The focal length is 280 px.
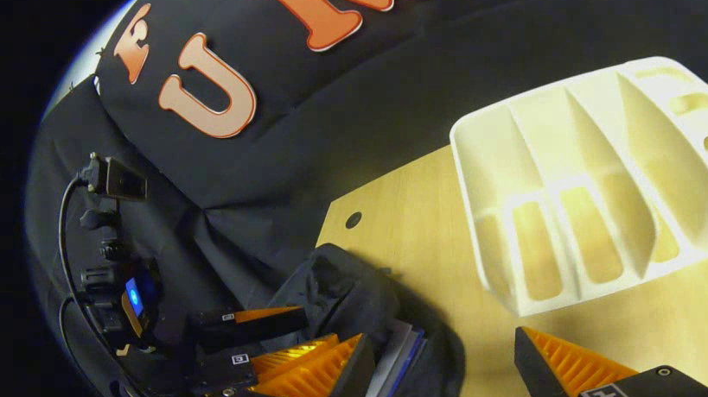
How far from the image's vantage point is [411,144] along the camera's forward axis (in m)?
0.64

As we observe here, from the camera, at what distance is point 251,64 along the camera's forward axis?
49.3 centimetres

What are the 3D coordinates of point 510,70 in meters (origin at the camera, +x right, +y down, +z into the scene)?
(0.276, -0.293, 0.420)

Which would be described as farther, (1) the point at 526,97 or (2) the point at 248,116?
(2) the point at 248,116

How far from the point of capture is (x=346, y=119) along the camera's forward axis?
0.60 m

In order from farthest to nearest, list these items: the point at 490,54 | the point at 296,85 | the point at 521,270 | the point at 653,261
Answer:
the point at 296,85 > the point at 490,54 > the point at 521,270 > the point at 653,261

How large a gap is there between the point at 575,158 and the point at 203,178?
921 millimetres

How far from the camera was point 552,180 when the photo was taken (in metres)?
0.33

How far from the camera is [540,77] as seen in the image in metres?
0.41

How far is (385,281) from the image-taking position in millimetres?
389

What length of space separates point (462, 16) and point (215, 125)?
0.61 meters

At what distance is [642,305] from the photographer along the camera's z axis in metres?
0.15

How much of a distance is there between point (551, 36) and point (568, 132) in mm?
266

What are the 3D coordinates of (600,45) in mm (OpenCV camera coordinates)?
(428, -367, 292)

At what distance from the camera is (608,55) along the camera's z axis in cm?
30.3

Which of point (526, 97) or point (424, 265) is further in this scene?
point (424, 265)

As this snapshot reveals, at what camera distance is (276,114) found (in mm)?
600

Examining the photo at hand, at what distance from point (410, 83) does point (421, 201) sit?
27.8cm

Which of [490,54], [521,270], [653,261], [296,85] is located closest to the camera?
[653,261]

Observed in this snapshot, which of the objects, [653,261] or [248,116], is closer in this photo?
[653,261]

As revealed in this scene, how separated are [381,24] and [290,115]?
29.8 centimetres

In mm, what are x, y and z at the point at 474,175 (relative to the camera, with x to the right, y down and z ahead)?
(141, -33, 307)

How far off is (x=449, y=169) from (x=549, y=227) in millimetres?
299
